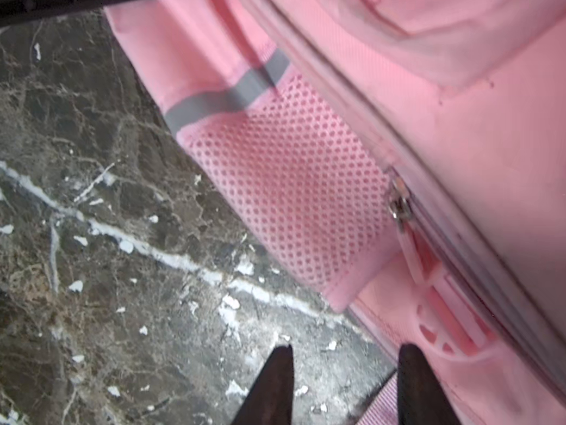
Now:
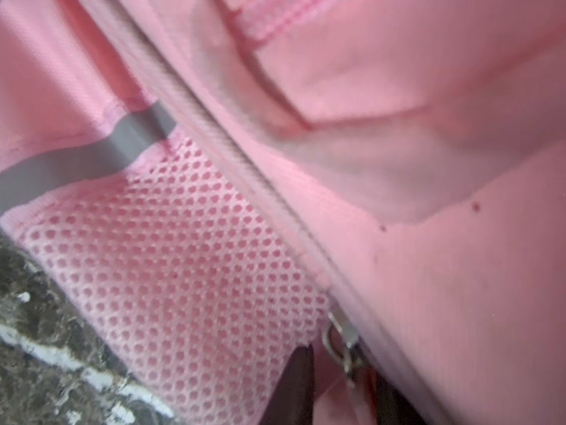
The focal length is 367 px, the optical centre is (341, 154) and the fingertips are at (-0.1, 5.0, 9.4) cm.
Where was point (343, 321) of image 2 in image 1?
[401, 185]
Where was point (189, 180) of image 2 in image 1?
[290, 115]
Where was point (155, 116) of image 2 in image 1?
[267, 71]
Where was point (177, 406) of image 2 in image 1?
[287, 264]
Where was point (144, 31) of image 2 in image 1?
[279, 7]
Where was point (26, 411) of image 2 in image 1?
[157, 303]
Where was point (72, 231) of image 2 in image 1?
[220, 142]
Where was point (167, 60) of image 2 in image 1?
[294, 24]
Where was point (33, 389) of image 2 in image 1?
[162, 287]
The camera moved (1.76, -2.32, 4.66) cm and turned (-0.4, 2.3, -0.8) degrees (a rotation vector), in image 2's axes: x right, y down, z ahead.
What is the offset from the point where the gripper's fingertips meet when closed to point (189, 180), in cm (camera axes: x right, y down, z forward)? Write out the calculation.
In image 1: (290, 115)
Lens distortion: small
Without the rotation = (290, 115) rotated by (0.4, -2.3, 0.8) degrees = (275, 111)
Disparity in x = 275 - 189 = 86 px
Pixels from centre = 275 - 341 = -66 px
Depth = (focal length · move right - pixels from centre · move ahead) / disparity = (367 · 1.76 - (-66) · 4.66) / 86 = (645.92 - (-307.56)) / 86 = 953.48 / 86 = 11.1 cm
Right of the camera = (x - centre x) · depth / focal length = (189 - 341) · 11.1 / 367 = -4.6 cm
Down from the camera = (y - centre y) · depth / focal length = (180 - 154) · 11.1 / 367 = 0.8 cm
From the fingertips = (right, down, depth) - fingertips = (-4.6, 0.8, 11.1) - (-0.1, 5.0, 9.4) = (-4.5, -4.2, 1.7) cm
Between the fingers? no
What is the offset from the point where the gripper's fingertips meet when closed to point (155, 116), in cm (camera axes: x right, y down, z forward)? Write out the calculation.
In image 1: (267, 71)
Lens distortion: small
Without the rotation = (267, 71) rotated by (0.4, -2.3, 0.8) degrees = (253, 66)
Disparity in x = 253 - 155 = 98 px
Pixels from centre = 253 - 341 = -88 px
Depth = (focal length · move right - pixels from centre · move ahead) / disparity = (367 · 1.76 - (-88) · 4.66) / 98 = (645.92 - (-410.08)) / 98 = 1056 / 98 = 10.8 cm
Right of the camera = (x - centre x) · depth / focal length = (155 - 341) · 10.8 / 367 = -5.5 cm
Down from the camera = (y - centre y) · depth / focal length = (116 - 154) · 10.8 / 367 = -1.1 cm
From the fingertips = (right, down, depth) - fingertips = (-5.5, -1.1, 10.8) - (-0.1, 5.0, 9.4) = (-5.4, -6.1, 1.4) cm
Between the fingers? no
